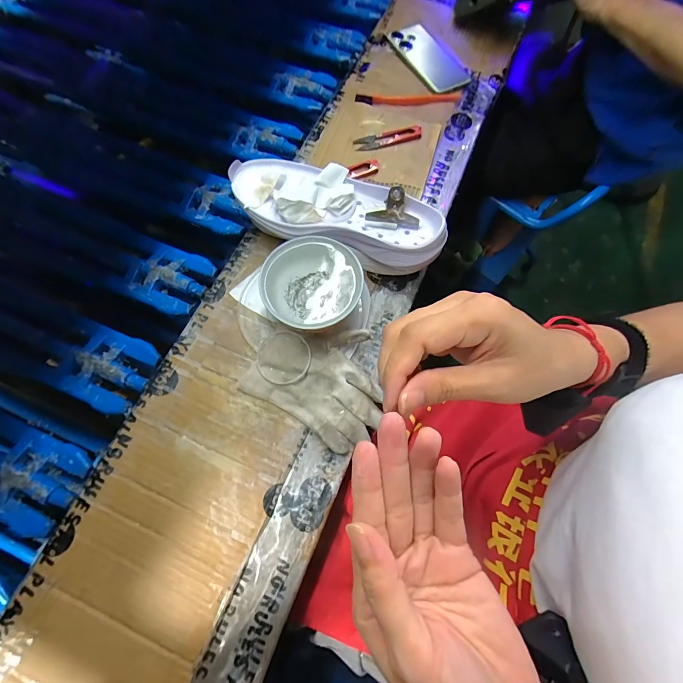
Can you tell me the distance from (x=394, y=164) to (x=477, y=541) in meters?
0.479

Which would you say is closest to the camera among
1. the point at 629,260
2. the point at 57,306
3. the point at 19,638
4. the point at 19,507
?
the point at 19,638

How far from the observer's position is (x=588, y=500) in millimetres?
209

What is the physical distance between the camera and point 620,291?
4.263 feet

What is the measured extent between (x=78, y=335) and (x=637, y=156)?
3.039ft

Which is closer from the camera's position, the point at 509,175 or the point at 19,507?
the point at 19,507

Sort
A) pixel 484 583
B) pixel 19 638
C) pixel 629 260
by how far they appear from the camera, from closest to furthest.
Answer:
pixel 484 583 → pixel 19 638 → pixel 629 260

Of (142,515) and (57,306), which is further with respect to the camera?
(57,306)

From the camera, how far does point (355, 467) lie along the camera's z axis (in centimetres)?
17.6

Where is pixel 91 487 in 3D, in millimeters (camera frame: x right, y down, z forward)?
(-251, 147, 351)

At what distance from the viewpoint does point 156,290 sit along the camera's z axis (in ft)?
1.570

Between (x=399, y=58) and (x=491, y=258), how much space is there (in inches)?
22.70

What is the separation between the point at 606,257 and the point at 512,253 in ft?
1.810

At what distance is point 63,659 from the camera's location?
306 millimetres

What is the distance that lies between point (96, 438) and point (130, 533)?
0.331 m

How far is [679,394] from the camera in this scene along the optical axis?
0.649ft

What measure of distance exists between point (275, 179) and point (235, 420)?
280 mm

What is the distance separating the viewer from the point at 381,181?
1.600ft

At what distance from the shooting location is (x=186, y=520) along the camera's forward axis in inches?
13.63

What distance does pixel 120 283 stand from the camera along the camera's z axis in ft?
1.572

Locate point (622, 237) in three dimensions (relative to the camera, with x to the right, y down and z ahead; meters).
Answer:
(1.085, -0.403, 1.351)

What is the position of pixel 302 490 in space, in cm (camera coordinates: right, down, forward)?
(-4.0, 15.5, 36.3)

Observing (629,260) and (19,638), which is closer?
(19,638)
